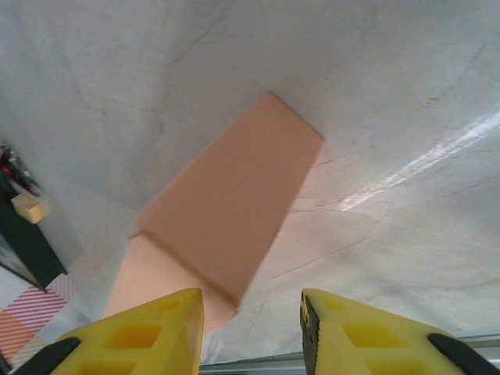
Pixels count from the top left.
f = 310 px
Determine how far the end effector tips are from the box at [227, 210].
Answer:
0.034 m
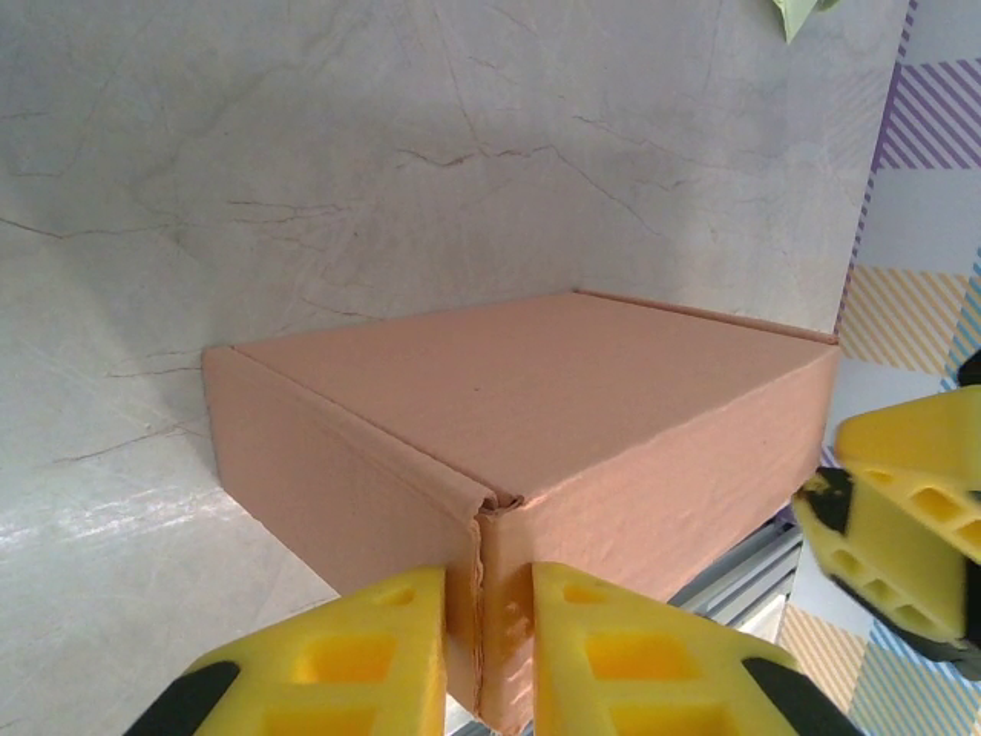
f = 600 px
Determine how far the end effector tips are from the paper box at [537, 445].
Answer:
0.026 m
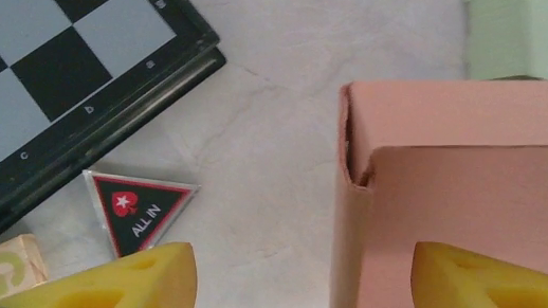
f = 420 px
Determine how far the end effector tips are from the wooden letter block at [5, 267].
Answer:
0.216 m
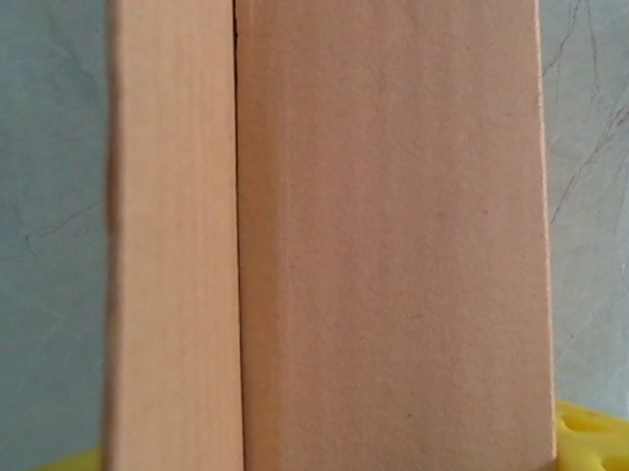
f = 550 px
Determine how far the end effector tips are from the box at [396, 234].
Answer:
0.041 m
